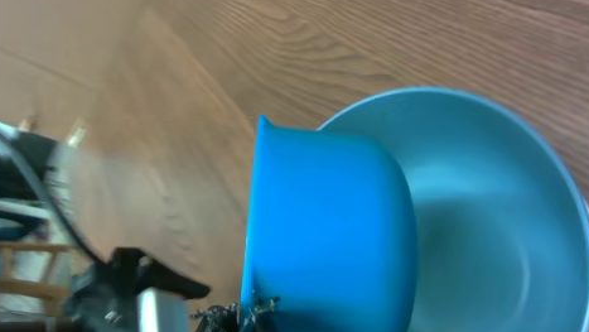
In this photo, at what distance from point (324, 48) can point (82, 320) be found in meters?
0.325

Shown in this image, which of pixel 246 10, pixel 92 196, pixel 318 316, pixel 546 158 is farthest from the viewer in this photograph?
pixel 92 196

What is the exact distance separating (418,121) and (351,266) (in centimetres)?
14.5

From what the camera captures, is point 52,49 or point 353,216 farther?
point 52,49

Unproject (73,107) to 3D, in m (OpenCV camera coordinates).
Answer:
(-0.502, -0.133, 0.884)

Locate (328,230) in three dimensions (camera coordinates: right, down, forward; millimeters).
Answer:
(9, 17, 107)

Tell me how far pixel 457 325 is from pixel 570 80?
162mm

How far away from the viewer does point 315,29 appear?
17.39 inches

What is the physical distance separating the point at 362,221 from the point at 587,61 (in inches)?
9.10

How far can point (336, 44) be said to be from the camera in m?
0.414

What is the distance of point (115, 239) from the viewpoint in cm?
61.9

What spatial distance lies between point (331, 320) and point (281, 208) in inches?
1.22

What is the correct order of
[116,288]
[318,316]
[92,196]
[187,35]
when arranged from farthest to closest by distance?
[92,196] > [187,35] > [116,288] > [318,316]

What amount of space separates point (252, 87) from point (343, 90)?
138mm

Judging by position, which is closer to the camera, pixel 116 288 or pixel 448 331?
pixel 116 288

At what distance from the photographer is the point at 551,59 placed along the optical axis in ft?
0.908

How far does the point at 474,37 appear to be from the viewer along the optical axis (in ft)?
1.042

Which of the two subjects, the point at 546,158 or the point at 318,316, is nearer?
the point at 318,316

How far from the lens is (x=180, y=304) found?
0.713ft

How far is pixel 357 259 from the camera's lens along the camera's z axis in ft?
0.352

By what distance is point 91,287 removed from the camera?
0.220m

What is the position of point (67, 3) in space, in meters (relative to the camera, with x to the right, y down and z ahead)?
(-0.449, -0.323, 0.771)

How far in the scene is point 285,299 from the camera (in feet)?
0.334
